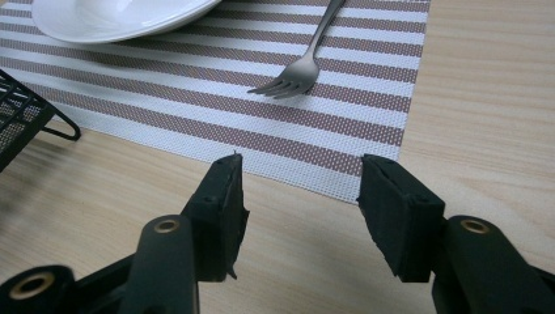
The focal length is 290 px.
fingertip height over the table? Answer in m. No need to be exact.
0.03
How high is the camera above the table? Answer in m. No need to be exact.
0.13
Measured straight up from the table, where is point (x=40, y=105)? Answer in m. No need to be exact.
0.03
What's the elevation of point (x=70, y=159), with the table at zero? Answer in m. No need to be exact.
0.00
